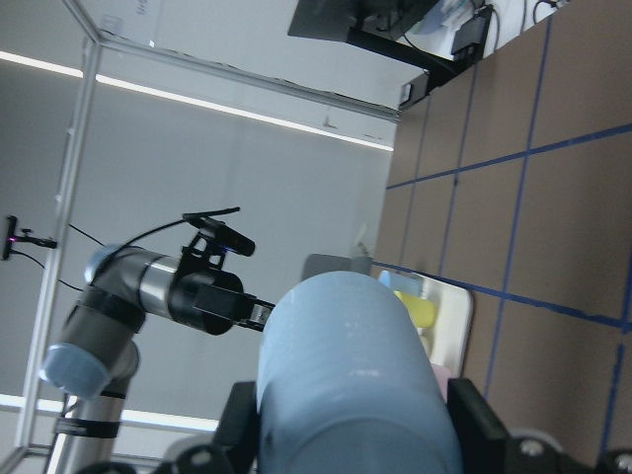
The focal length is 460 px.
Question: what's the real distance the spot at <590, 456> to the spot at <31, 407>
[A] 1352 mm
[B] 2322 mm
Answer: A

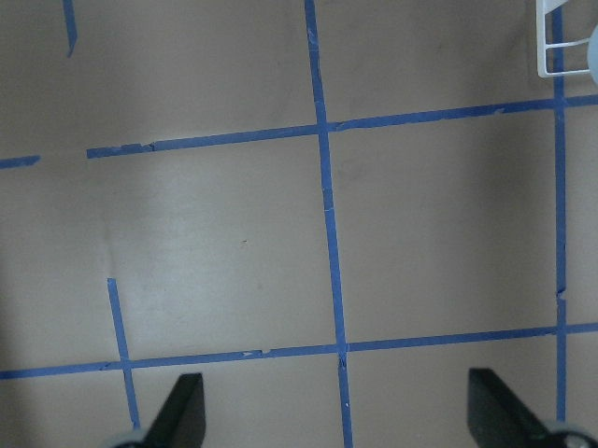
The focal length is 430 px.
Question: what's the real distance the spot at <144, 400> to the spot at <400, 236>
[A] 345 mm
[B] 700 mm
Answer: A

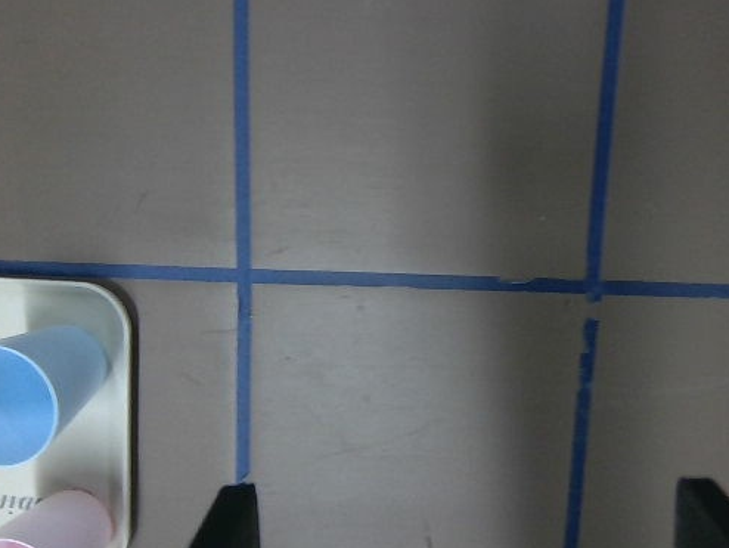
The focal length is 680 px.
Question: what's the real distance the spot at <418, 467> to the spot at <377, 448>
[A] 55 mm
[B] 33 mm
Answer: B

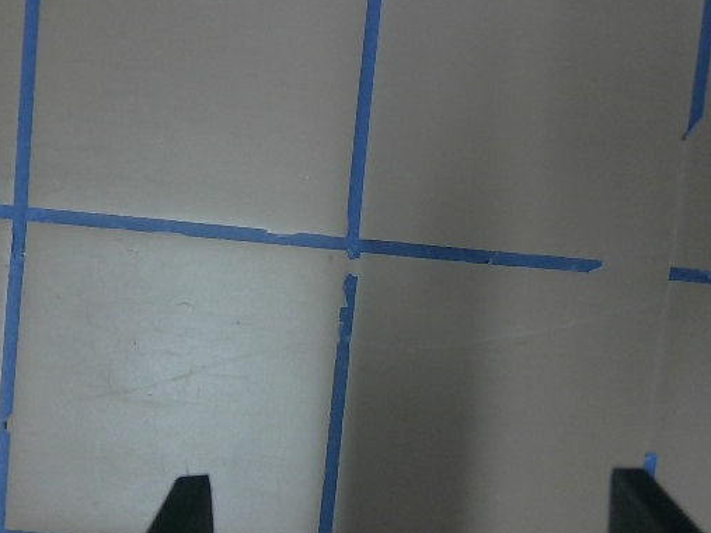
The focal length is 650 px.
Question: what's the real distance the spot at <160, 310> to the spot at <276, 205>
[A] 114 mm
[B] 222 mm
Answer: A

